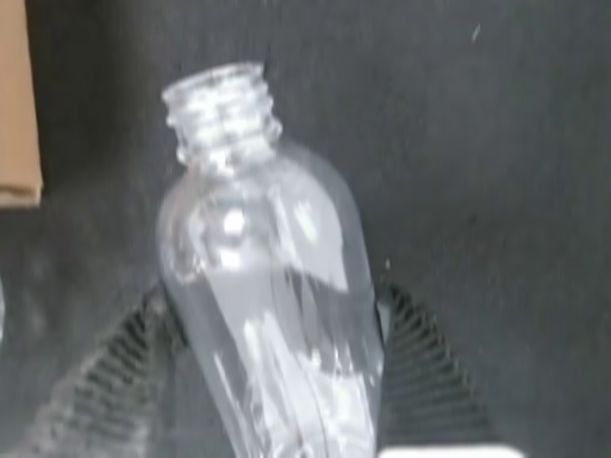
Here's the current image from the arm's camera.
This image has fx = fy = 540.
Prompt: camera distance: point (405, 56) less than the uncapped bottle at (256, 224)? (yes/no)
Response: No

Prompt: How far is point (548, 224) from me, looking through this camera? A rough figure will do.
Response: About 176 millimeters

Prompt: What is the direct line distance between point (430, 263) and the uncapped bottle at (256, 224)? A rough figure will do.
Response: About 77 millimeters

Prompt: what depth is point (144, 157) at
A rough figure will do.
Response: About 166 millimeters

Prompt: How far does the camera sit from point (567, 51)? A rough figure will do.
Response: About 173 millimeters

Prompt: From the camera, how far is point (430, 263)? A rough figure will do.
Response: About 175 millimeters

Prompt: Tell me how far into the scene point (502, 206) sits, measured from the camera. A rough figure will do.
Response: About 175 millimeters

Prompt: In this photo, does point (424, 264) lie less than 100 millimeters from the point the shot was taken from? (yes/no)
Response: No

